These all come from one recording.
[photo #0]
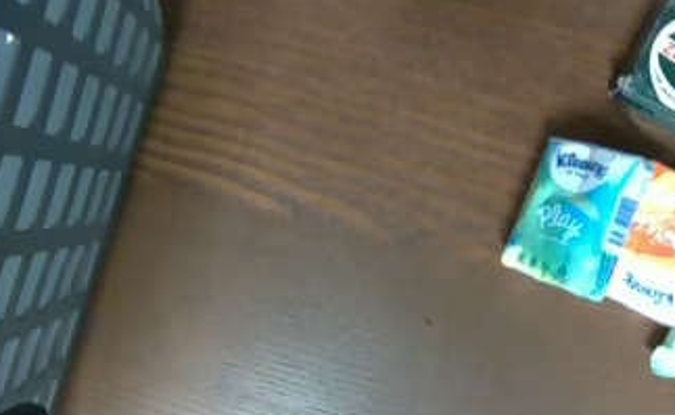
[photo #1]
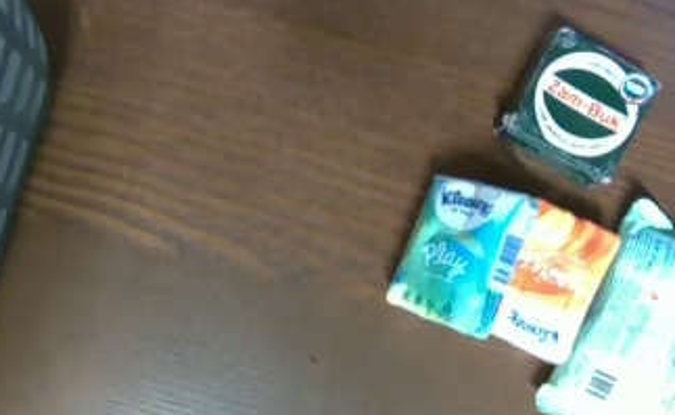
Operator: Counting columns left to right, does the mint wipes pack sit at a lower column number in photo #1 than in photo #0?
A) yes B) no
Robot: A) yes
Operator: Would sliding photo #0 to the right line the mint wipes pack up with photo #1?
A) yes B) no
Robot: B) no
